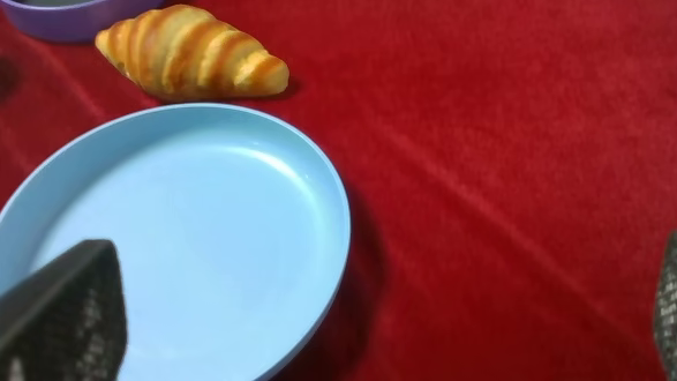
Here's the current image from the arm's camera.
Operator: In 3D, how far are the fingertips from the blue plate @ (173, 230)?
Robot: 13.1 in.
